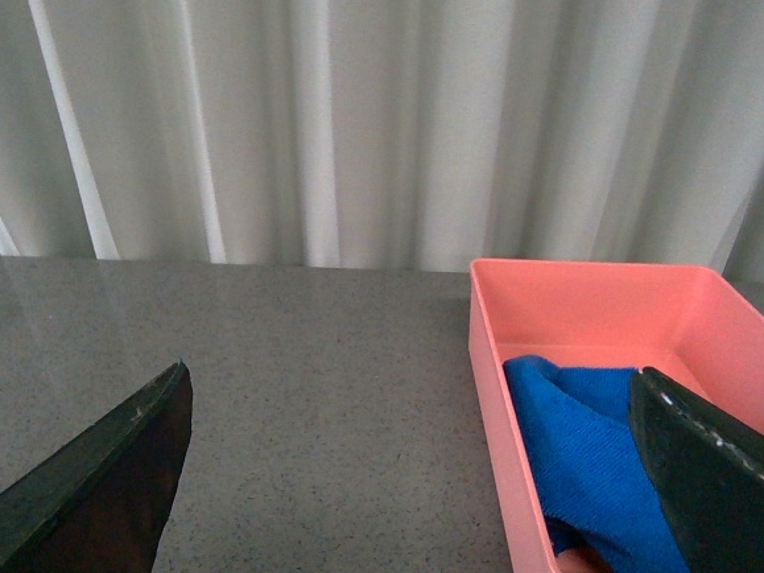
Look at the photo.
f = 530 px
what's the forward distance to the blue towel located at <583, 460> from the fingertips along the tool axis
[centimetres] 14.9
For alignment with the blue towel located at <583, 460>, would you move the gripper left or right? right
Give the vertical distance between the gripper's pointing direction and the blue towel located at <583, 460> in the hand-mounted camera view. [centimetres] Use signs: + is up. -20.4
